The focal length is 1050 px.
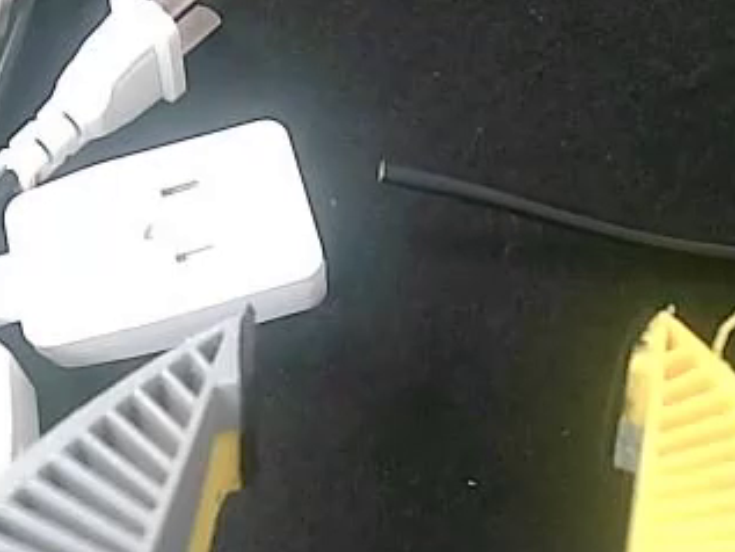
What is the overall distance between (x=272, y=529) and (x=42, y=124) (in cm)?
8.0

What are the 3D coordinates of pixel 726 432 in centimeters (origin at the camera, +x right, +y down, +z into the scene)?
(3.7, 1.6, 11.0)

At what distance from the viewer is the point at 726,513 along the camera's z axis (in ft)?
0.32

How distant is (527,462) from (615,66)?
8.6 cm

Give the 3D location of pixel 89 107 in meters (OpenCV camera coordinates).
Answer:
(-0.049, -0.030, 0.184)

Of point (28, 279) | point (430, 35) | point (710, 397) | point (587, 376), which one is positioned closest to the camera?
point (710, 397)

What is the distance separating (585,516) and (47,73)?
12.8 cm

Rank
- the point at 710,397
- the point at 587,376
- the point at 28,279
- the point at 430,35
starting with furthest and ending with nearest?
the point at 430,35
the point at 587,376
the point at 28,279
the point at 710,397

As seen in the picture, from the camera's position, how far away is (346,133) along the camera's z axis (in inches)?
8.14

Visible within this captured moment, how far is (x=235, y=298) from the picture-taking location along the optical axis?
17.0 centimetres

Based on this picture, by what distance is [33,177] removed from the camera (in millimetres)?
179

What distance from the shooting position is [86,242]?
6.75 inches

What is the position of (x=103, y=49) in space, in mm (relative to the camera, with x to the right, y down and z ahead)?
(-48, -41, 187)

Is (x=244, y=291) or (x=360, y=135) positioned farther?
(x=360, y=135)

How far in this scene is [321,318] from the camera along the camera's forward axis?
193 mm

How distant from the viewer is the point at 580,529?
0.18 metres

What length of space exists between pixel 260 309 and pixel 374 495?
37mm

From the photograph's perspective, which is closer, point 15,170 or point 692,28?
point 15,170

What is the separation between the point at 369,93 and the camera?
21.0 cm

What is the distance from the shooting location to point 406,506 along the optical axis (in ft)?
0.60

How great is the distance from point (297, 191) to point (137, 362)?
0.133 ft

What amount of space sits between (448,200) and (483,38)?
3.8 cm
